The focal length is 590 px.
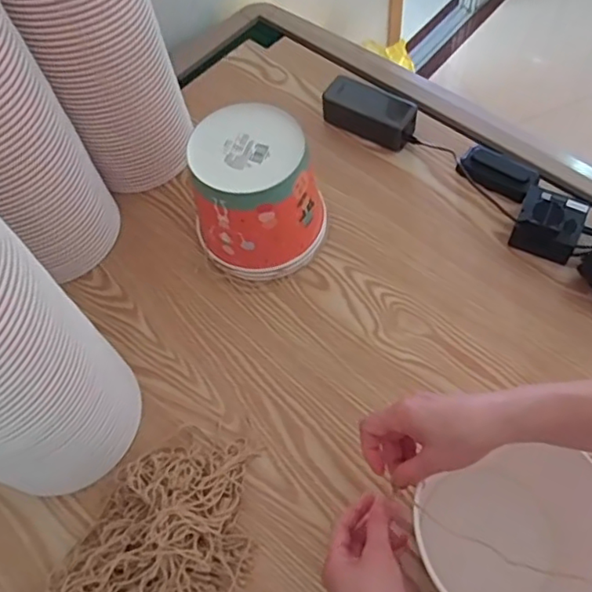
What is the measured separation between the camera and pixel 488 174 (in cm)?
77.7

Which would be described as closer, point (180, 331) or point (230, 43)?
point (180, 331)

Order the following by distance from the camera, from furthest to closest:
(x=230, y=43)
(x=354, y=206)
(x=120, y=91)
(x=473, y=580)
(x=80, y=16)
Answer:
(x=230, y=43) → (x=354, y=206) → (x=120, y=91) → (x=80, y=16) → (x=473, y=580)

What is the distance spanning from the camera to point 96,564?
1.860 ft

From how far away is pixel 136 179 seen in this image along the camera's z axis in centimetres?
80.6

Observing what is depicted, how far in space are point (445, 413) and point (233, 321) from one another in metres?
0.33

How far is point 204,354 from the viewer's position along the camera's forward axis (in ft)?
2.30

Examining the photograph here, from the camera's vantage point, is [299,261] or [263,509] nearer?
[263,509]

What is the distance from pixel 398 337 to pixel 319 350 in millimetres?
95

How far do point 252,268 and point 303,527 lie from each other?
29.7 centimetres

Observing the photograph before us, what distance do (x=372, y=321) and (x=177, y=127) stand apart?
14.66 inches

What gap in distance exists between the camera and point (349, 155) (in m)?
0.83

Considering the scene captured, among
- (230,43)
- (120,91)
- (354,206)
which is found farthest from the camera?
(230,43)

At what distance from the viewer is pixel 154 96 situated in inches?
29.09

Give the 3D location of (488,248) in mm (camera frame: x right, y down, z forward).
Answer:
(248, -61, 740)

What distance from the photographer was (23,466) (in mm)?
577

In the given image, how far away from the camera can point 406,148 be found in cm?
81.8

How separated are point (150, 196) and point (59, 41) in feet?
0.79

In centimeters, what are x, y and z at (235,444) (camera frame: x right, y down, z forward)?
(-6.3, 15.7, 64.6)

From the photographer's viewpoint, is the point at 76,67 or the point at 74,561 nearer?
the point at 74,561

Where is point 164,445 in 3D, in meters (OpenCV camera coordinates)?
(-0.139, 0.159, 0.653)

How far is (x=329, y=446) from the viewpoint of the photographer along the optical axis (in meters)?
0.64

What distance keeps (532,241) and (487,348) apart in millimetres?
150
